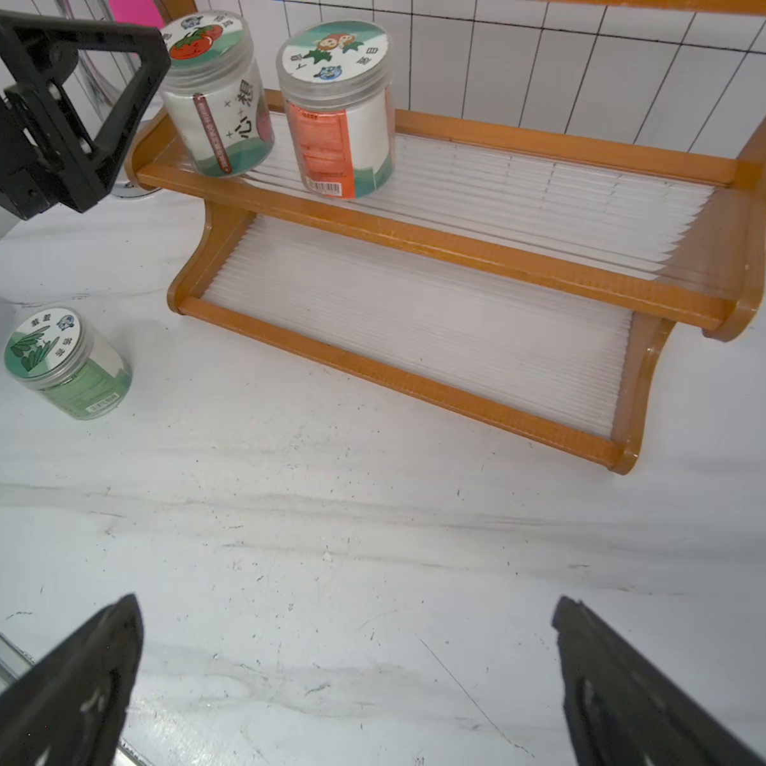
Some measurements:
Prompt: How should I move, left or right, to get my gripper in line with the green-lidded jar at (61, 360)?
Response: left

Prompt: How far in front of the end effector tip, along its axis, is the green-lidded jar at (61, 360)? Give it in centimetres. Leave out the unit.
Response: 30.5

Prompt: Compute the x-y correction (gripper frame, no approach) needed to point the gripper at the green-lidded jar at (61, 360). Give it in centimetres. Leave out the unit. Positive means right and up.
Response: [-26.9, -7.4]

